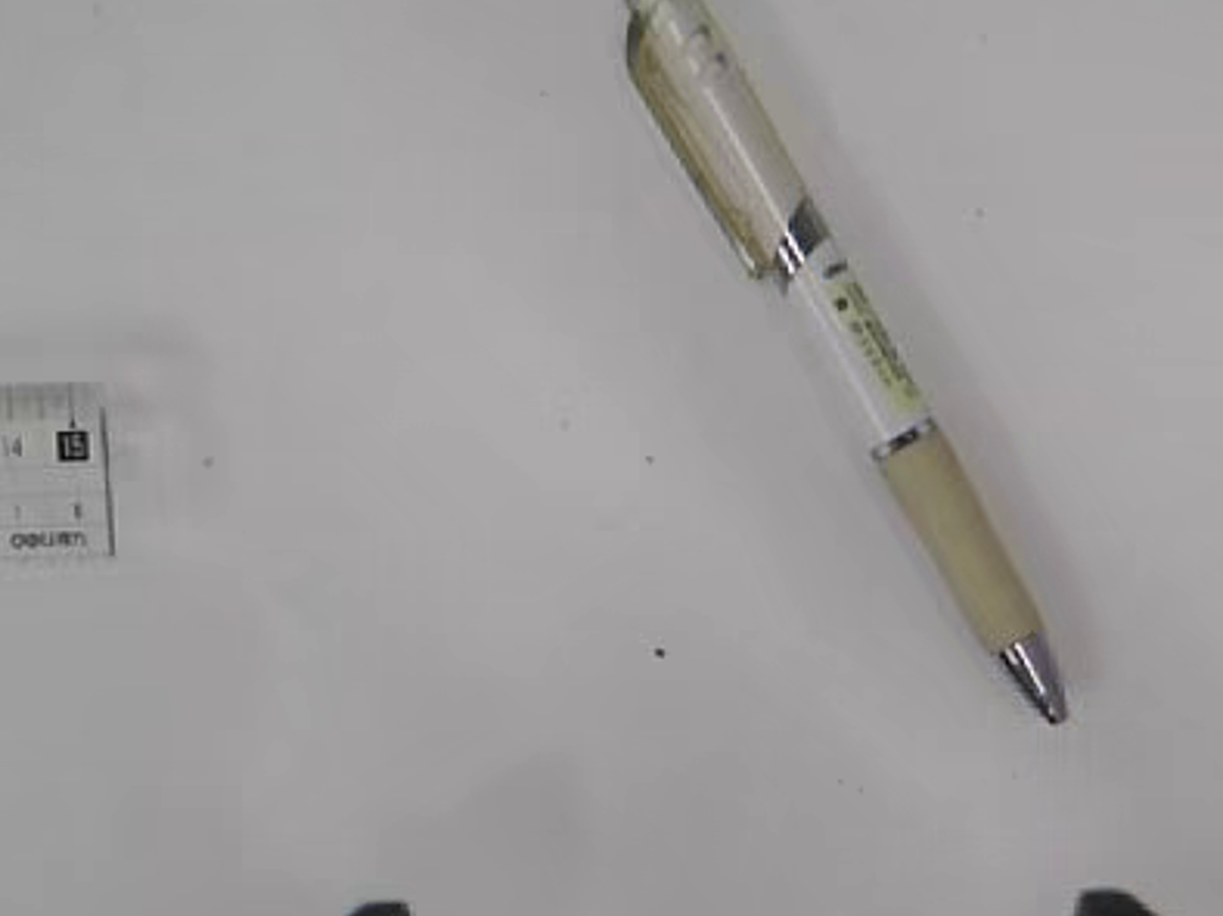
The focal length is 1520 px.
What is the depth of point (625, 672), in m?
0.262
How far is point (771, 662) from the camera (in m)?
0.261
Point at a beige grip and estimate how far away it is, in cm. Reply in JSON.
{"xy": [929, 479], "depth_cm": 24.6}
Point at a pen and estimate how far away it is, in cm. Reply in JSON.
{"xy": [699, 97], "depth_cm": 24.1}
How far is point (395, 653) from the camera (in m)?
0.263
